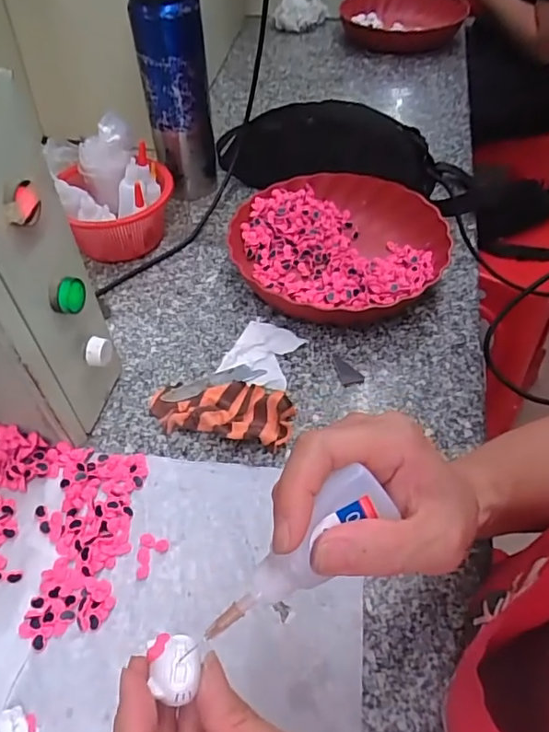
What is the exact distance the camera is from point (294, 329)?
1.911 ft

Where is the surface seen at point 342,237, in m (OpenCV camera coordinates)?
(0.084, -0.159, 0.668)

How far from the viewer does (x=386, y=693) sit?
0.35m

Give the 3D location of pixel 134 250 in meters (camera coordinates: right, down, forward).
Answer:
(-0.174, -0.142, 0.658)

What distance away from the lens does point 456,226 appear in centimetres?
69.7

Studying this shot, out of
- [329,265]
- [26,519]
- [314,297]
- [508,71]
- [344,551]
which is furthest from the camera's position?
[508,71]

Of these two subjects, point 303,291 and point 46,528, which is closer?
point 46,528

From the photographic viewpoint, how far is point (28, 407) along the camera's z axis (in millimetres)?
421

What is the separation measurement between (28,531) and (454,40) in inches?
46.67

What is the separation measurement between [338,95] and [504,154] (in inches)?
25.20

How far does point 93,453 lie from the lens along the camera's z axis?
0.47 m

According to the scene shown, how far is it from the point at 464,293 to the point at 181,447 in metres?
0.37

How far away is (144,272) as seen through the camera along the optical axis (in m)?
0.64

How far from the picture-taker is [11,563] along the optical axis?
0.40 metres

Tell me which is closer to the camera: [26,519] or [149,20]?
[26,519]

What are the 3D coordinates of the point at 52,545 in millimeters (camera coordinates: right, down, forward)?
(-181, 147, 415)

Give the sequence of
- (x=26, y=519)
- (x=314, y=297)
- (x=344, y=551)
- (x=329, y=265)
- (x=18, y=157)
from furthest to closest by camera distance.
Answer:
1. (x=329, y=265)
2. (x=314, y=297)
3. (x=26, y=519)
4. (x=18, y=157)
5. (x=344, y=551)

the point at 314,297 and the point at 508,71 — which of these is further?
the point at 508,71

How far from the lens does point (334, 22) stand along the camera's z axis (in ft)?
3.88

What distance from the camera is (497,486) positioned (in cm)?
27.7

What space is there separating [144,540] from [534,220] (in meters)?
1.04

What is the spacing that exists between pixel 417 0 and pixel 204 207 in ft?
2.67

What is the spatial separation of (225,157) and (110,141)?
185 millimetres
